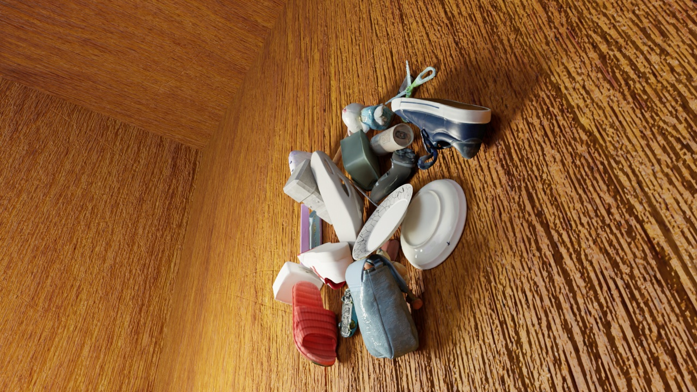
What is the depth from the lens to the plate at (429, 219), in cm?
95.5
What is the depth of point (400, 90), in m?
1.237
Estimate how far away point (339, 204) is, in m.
1.143
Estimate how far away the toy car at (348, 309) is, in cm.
109.1
